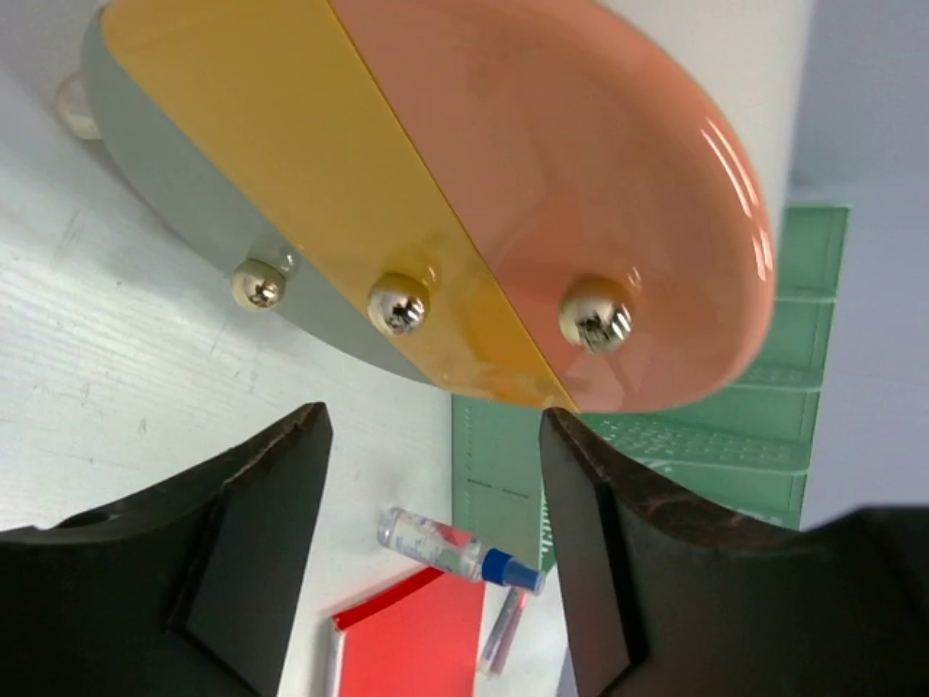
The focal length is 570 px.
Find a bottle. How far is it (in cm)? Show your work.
Position in the image: (421, 537)
Opposite edges: (381, 524), (543, 583)
Apparent size = √((543 − 381)² + (583 − 524)²) = 172 px
Real size ≈ 13.0 cm
Depth = focal length × real size / apparent size = 570 × 13.0 / 172 = 43.1 cm
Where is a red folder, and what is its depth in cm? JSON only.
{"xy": [404, 642], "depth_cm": 46.3}
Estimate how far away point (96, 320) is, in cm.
24.9
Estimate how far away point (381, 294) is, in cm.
20.2
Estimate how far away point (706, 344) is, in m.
0.18
